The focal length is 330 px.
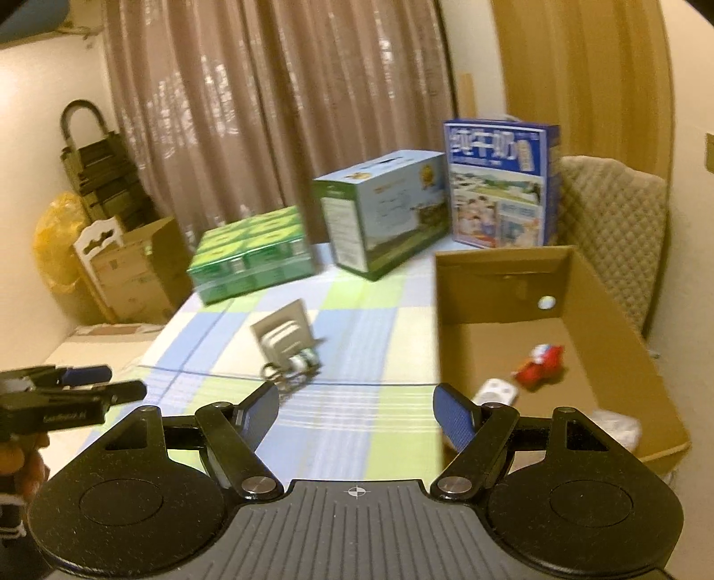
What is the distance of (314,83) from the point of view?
1.28 meters

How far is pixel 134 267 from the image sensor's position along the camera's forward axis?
3.707 ft

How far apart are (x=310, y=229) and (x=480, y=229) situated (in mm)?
1122

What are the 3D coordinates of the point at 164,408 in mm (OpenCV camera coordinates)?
(-311, 161, 460)

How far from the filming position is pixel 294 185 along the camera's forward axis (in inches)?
59.49

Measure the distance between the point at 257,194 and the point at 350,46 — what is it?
90.6 cm

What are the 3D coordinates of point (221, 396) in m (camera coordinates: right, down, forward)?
(-0.209, 0.134, 0.471)

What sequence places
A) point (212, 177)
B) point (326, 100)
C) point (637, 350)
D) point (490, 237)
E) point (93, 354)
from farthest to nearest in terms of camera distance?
point (212, 177), point (326, 100), point (93, 354), point (490, 237), point (637, 350)

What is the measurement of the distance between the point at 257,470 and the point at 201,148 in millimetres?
1876

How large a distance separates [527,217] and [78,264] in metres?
1.71

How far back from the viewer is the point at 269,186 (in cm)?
161.7

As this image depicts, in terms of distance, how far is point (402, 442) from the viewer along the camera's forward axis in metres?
0.36

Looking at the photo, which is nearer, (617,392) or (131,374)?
(617,392)

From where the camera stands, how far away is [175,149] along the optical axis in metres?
1.51

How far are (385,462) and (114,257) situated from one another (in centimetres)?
135.9

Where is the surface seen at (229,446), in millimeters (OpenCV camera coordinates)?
(-30, 32, 70)

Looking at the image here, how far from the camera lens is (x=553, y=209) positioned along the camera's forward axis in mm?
547

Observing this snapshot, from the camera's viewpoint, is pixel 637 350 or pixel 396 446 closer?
pixel 637 350

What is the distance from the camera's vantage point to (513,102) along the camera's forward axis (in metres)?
0.55

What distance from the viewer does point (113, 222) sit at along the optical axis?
1.33 m

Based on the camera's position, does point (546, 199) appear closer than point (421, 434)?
No

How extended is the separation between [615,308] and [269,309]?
57.8 cm

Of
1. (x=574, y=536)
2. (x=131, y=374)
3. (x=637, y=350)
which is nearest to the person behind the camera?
(x=574, y=536)
